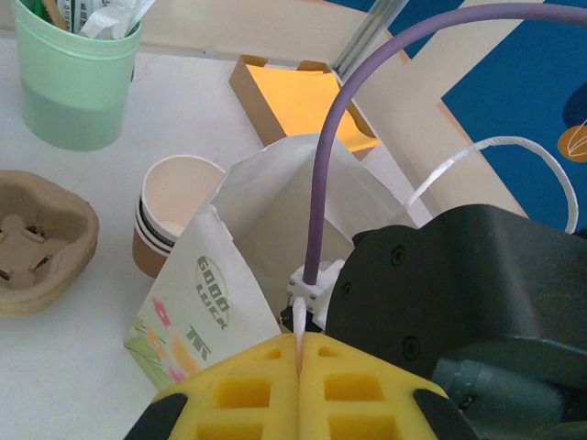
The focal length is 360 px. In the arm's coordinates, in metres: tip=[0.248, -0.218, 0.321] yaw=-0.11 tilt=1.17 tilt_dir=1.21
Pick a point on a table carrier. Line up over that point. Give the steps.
Table carrier: pixel (37, 242)
Spot straight below the gripper: below the image
Gap right in the image ~ -0.120 m
Gap up in the image ~ 0.149 m
Image right, in the arm's axes = (cos(yaw), sin(yaw)) = (cos(-0.11), sin(-0.11)) = (0.994, -0.110)
Image up, in the arm's axes = (-sin(yaw), cos(yaw)) = (0.110, 0.994)
Move = gap right * image right + gap up * image up = -0.120 * (0.994, -0.110) + 0.149 * (0.110, 0.994) = (-0.103, 0.161) m
Goal = tip + move = (0.248, -0.218) + (-0.103, 0.161) = (0.145, -0.057) m
Length of the move = sqrt((-0.103)**2 + 0.161**2) = 0.191 m
Lined up before the move (within 0.02 m)? 0.191 >= 0.02, so no
